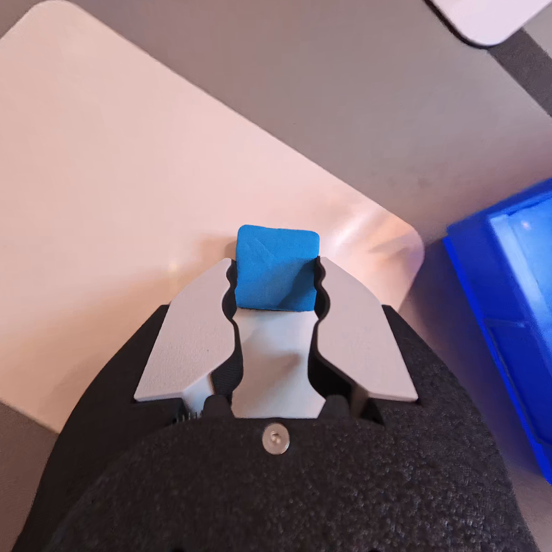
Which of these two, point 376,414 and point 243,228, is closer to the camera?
point 376,414

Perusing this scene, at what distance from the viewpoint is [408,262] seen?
0.170 meters

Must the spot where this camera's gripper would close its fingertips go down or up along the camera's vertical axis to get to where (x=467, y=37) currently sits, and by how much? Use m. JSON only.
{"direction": "up", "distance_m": 0.193}

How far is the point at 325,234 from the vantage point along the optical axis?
0.543 ft

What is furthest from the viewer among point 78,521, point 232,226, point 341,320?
point 232,226

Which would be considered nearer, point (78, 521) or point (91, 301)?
point (78, 521)

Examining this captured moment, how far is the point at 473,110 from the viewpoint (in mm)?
192

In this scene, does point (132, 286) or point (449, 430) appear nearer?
point (449, 430)

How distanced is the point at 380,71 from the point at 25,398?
1.089 ft

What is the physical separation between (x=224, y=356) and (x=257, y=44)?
0.740 feet

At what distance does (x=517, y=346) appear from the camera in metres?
0.132

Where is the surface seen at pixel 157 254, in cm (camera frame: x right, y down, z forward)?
(-7.7, -1.4, 15.1)

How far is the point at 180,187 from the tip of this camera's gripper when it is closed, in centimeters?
8.4

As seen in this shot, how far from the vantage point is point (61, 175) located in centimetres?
14.8

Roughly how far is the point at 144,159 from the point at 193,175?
0.110 ft

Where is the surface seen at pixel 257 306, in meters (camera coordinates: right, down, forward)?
(-0.011, 0.018, 0.135)

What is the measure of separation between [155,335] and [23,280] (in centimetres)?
12.8

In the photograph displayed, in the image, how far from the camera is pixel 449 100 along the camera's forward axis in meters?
0.191

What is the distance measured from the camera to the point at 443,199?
0.180 metres

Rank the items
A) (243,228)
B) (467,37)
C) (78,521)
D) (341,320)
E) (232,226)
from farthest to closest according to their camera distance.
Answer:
1. (467,37)
2. (232,226)
3. (243,228)
4. (341,320)
5. (78,521)

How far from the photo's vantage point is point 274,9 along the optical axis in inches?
7.10

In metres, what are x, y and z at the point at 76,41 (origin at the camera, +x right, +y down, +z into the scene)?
(-0.136, -0.161, 0.159)

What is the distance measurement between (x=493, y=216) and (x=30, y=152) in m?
0.277

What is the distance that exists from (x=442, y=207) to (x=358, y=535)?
20.6 centimetres

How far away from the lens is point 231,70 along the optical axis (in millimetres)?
171

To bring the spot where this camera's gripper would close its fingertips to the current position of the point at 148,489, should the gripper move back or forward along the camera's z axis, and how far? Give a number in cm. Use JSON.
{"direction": "back", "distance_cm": 10.2}

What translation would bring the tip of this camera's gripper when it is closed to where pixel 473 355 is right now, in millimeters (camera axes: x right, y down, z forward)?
(145, 67, 25)
